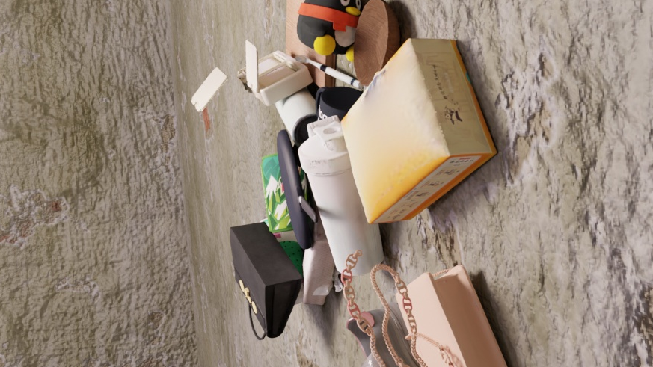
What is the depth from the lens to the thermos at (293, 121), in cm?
117.6
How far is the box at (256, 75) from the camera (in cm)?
117.1
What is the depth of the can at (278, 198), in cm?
129.9
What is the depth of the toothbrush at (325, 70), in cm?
108.3
